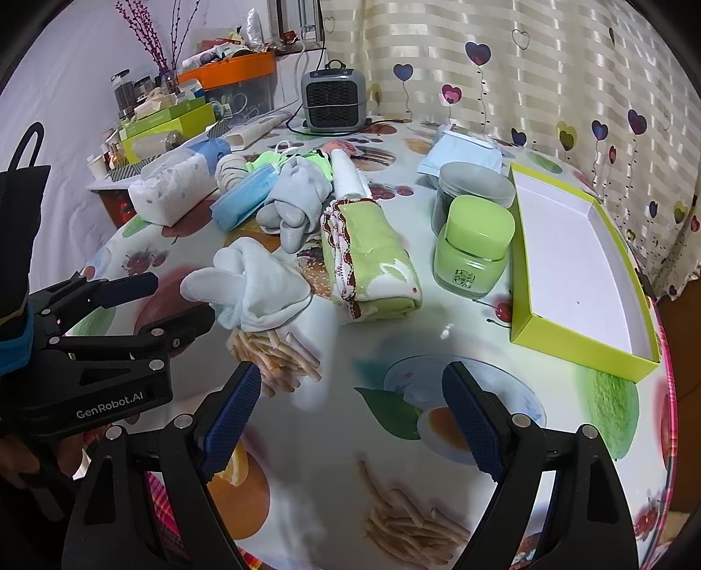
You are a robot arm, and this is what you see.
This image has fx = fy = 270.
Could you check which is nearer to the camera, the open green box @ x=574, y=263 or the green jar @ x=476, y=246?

The green jar

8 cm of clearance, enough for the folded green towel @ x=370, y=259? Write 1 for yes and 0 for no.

1

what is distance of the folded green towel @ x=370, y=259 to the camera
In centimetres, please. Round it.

18 cm

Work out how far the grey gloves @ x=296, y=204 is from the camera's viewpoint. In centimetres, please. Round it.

22 cm

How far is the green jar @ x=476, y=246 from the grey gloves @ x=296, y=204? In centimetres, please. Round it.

15 cm

